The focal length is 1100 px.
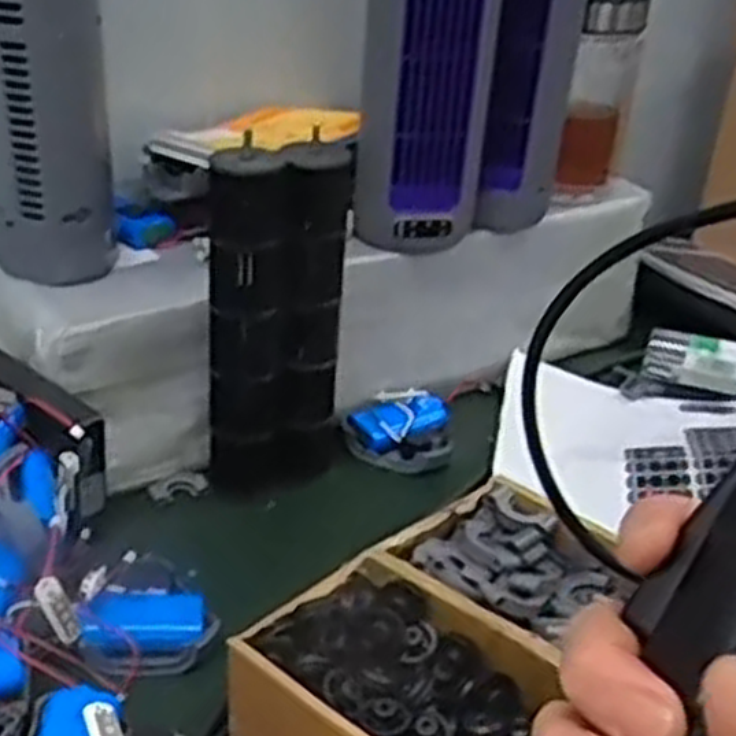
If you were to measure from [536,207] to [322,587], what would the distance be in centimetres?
39.5

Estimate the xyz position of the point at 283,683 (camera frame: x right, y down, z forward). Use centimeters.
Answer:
(-3.8, 14.0, 47.1)

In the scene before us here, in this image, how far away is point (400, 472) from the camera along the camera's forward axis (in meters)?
0.76

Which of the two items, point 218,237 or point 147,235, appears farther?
point 147,235

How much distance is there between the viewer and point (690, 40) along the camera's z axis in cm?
104.4

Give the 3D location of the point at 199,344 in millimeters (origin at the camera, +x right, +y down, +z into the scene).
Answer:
(-109, -14, 698)

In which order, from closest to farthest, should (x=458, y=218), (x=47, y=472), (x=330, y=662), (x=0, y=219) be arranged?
(x=330, y=662)
(x=47, y=472)
(x=0, y=219)
(x=458, y=218)

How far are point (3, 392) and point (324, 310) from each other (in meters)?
0.20

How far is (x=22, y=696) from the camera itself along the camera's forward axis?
0.50 m

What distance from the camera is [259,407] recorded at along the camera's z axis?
68.2cm

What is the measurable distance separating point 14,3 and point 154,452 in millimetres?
275

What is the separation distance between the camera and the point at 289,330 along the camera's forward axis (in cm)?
67.1

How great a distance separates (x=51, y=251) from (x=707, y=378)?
19.77 inches

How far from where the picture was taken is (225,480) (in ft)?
2.30

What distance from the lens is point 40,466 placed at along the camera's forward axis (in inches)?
24.10

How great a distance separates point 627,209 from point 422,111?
24.4 cm

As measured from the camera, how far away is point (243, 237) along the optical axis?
24.65 inches

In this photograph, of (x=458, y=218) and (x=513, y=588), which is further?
(x=458, y=218)

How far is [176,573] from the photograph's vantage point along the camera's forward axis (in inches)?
24.48

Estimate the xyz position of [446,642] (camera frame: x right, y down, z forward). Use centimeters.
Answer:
(3.7, 13.5, 53.2)

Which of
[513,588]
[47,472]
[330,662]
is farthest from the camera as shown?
[47,472]

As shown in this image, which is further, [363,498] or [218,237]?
[363,498]

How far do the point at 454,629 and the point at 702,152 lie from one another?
758mm
